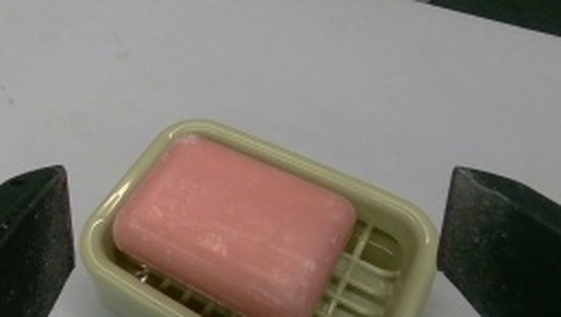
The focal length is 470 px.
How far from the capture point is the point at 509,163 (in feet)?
0.796

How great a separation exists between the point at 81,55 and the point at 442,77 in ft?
0.690

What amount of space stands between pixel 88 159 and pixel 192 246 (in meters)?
0.104

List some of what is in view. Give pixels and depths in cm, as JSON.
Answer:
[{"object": "cream soap dish", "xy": [116, 292], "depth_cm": 16.3}]

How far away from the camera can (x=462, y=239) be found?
0.098m

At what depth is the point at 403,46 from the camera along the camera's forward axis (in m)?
0.292

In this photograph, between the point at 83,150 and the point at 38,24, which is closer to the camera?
the point at 83,150

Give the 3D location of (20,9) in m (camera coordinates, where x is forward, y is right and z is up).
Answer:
(0.302, -0.175, 0.101)

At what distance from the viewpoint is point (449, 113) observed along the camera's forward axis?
26.1cm

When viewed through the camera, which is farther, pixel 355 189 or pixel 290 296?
pixel 355 189

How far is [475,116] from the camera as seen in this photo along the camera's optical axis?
261 mm

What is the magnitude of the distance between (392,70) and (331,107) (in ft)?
0.151

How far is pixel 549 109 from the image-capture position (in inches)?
10.48

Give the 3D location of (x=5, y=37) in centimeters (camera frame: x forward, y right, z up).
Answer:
(28.5, -17.6, 7.8)

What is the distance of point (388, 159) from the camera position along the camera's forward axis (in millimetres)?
241

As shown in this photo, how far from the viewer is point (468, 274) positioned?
3.77 inches

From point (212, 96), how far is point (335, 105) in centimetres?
6.7

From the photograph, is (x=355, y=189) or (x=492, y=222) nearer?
(x=492, y=222)
